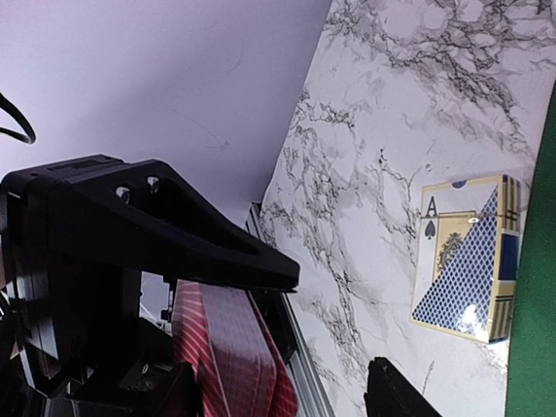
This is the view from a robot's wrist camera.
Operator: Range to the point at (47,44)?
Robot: 0.391 m.
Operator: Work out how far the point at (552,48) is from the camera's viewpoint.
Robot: 0.134 m.
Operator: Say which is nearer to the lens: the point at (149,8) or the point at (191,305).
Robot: The point at (191,305).
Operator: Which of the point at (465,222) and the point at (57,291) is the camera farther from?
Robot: The point at (465,222).
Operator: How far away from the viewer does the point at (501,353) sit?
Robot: 0.147 m.
